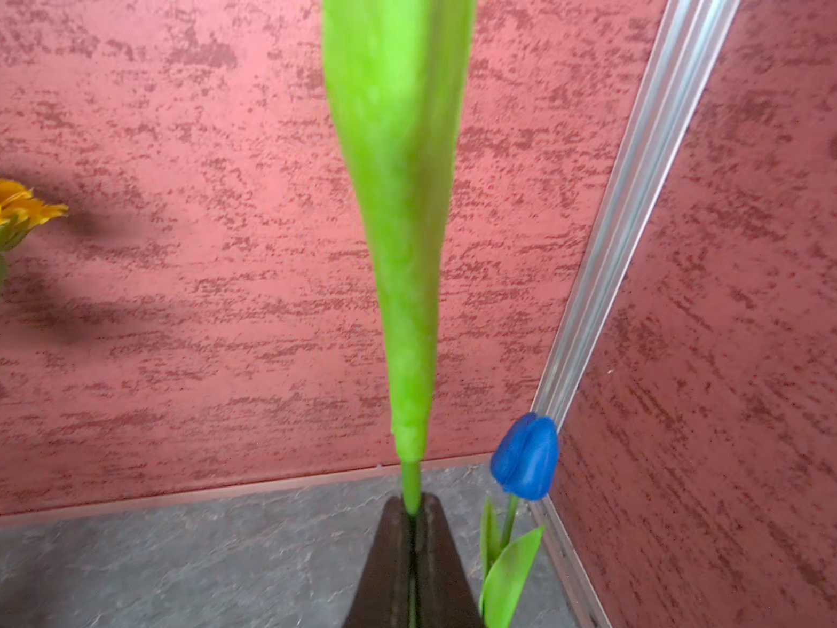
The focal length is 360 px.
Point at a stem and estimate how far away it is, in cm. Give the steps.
Location: (410, 468)
Edge pixels: (410, 462), (413, 516)
Size in the image = sqrt((413 - 410)^2 + (516 - 462)^2) = 54 px
Actual size: about 1.3 cm
Distance = focal length * actual size / size in the image = 360 * 1.3 / 54 = 8.7 cm
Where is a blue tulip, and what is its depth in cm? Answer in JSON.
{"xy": [523, 463], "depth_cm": 18.9}
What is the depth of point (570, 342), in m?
0.44
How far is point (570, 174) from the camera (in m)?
0.35
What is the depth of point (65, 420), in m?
0.40
